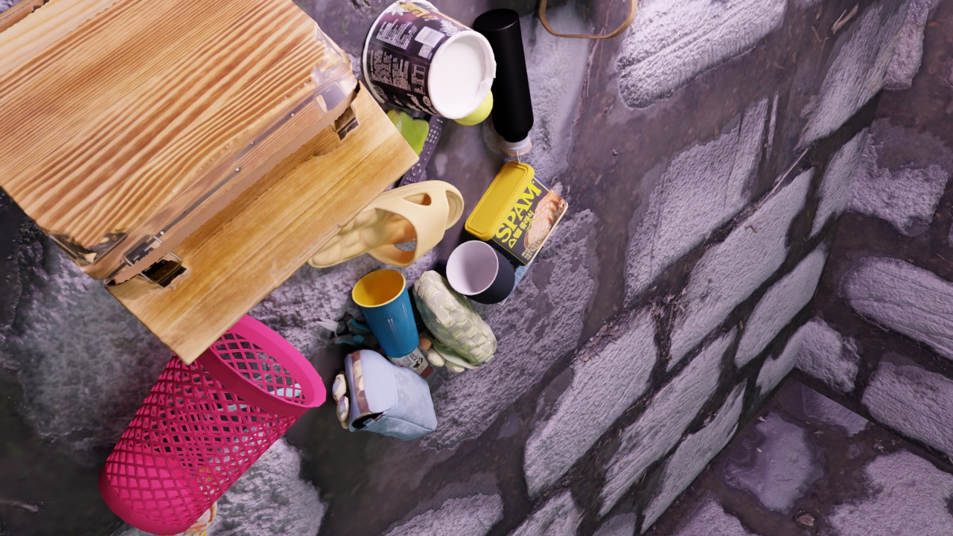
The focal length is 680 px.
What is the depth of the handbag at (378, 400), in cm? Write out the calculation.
Endpoints: (332, 396), (431, 396)
Real span ≈ 15.3 cm
Span in pixels = 431 - 332 = 99 px
Depth = focal length · real span / span in pixels = 680 · 15.3 / 99 = 105.1 cm
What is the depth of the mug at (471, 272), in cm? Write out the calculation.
Endpoints: (455, 248), (505, 299)
Real span ≈ 11.1 cm
Span in pixels = √((505 - 455)² + (299 - 248)²) = 71 px
Depth = focal length · real span / span in pixels = 680 · 11.1 / 71 = 106.3 cm
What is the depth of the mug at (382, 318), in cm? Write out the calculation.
Endpoints: (369, 272), (415, 349)
Real span ≈ 13.1 cm
Span in pixels = √((415 - 369)² + (349 - 272)²) = 90 px
Depth = focal length · real span / span in pixels = 680 · 13.1 / 90 = 99.0 cm
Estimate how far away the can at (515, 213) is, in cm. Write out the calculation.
Endpoints: (530, 165), (480, 240)
Real span ≈ 14.3 cm
Span in pixels = √((530 - 480)² + (240 - 165)²) = 90 px
Depth = focal length · real span / span in pixels = 680 · 14.3 / 90 = 108.0 cm
